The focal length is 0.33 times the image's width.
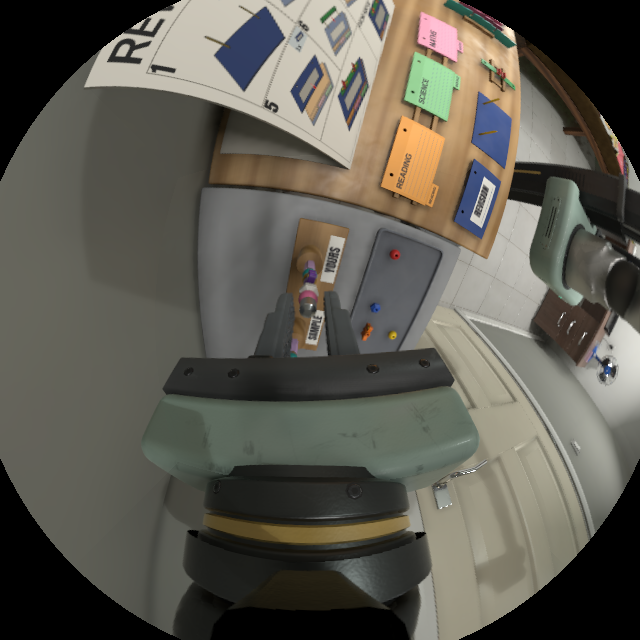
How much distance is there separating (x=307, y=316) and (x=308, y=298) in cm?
1.4

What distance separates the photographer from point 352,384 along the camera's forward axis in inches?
2.60

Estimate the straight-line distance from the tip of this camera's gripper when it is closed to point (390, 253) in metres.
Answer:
0.182

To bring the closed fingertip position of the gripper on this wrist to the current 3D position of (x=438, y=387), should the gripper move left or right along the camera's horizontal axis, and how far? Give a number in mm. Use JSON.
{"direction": "right", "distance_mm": 50}

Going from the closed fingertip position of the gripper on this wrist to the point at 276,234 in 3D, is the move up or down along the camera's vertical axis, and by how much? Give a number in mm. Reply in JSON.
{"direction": "up", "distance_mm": 107}

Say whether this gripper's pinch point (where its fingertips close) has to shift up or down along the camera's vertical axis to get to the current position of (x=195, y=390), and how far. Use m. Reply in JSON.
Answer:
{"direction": "down", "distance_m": 0.038}

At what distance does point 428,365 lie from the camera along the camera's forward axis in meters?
0.070

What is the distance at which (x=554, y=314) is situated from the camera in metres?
1.065

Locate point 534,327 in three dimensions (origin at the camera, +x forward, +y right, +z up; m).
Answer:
(1.413, 2.309, -0.081)

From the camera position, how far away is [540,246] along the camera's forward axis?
9.76 inches

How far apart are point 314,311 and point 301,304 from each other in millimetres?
11

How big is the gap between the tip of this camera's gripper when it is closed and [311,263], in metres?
0.091

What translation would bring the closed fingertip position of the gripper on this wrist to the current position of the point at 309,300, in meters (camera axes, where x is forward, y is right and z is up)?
(-0.008, 0.001, 0.001)

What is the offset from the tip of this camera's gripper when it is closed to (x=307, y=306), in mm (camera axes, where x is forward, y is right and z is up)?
(-12, 0, -3)

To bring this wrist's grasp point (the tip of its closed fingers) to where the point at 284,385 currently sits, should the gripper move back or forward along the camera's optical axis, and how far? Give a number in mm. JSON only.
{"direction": "back", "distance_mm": 97}

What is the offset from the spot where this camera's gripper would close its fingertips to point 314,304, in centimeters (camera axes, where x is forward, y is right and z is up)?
(-0.8, 0.5, -0.2)

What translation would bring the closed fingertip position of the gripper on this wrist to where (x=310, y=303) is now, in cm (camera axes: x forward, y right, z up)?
(-1.1, 0.2, -0.1)

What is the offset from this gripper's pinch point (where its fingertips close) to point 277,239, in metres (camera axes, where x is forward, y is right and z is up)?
(0.116, -0.052, 0.101)

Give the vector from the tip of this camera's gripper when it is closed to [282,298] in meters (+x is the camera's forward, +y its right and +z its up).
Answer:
(-0.015, -0.018, 0.002)
